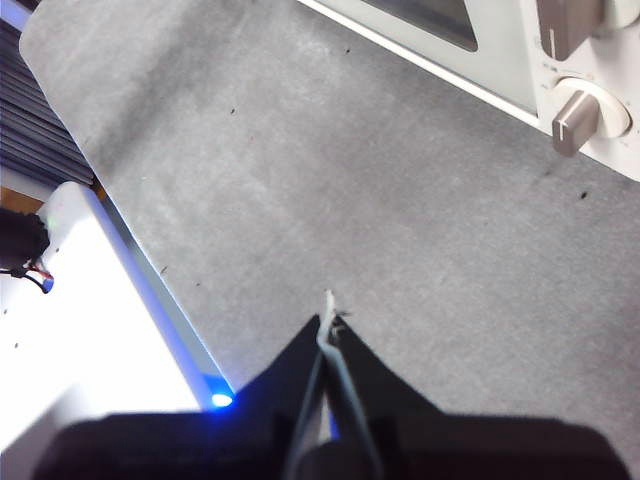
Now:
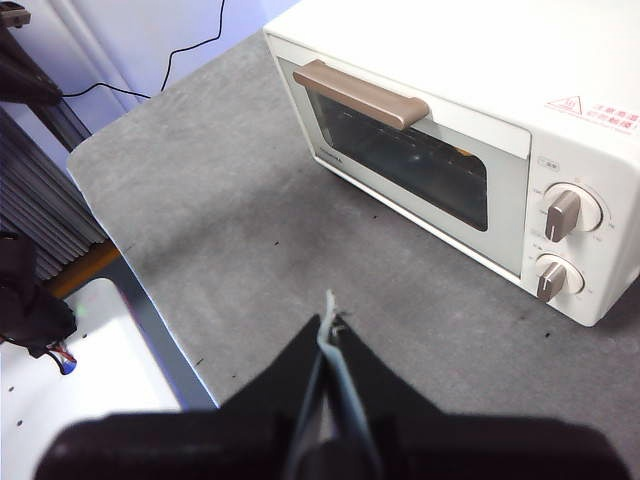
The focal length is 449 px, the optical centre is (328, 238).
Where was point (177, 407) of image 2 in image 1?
[149, 321]
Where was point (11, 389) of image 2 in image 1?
[5, 312]
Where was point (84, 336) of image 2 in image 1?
[57, 250]
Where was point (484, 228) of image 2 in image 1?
[474, 47]
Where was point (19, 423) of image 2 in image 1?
[16, 346]
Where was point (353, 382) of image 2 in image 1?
on the gripper
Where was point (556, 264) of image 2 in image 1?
[581, 94]
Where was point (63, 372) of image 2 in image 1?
[44, 291]
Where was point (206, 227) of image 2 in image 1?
[156, 103]
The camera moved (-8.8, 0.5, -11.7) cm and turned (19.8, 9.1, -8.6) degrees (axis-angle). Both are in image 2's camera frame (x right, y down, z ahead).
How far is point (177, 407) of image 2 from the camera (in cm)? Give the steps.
Same point in image 1: (149, 321)
Lens distortion: small
Without the rotation = (149, 321) rotated by (-19.8, -9.1, 8.6) degrees = (1, 474)
Disparity in x = 1 - 177 = -176 px
Pixels from centre = 1 - 328 = -327 px
Depth = (focal length × move right - pixels from centre × move ahead) / disparity = (449 × (-8.8) - (-327) × (-11.7)) / (-176) = (-3951.2 - 3825.9) / (-176) = -7777.1 / (-176) = 44.2 cm
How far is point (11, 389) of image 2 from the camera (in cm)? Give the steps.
Same point in image 1: (5, 312)
Lens distortion: small
Without the rotation = (5, 312) rotated by (-19.8, -9.1, 8.6) degrees = (-192, 442)
Disparity in x = -192 - 11 = -203 px
Pixels from centre = -192 - 328 = -520 px
Depth = (focal length × move right - pixels from centre × move ahead) / disparity = (449 × (-8.8) - (-520) × (-11.7)) / (-203) = (-3951.2 - 6084) / (-203) = -10035.2 / (-203) = 49.4 cm
